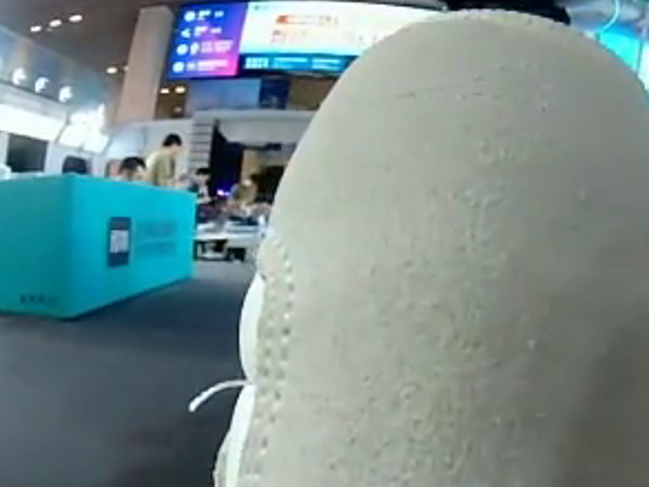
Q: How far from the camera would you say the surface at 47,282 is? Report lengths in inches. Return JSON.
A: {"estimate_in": 16.2}
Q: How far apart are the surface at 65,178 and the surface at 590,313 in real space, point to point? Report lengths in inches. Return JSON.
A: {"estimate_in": 18.1}
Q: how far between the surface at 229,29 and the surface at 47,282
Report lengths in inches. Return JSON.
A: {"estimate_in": 288.5}
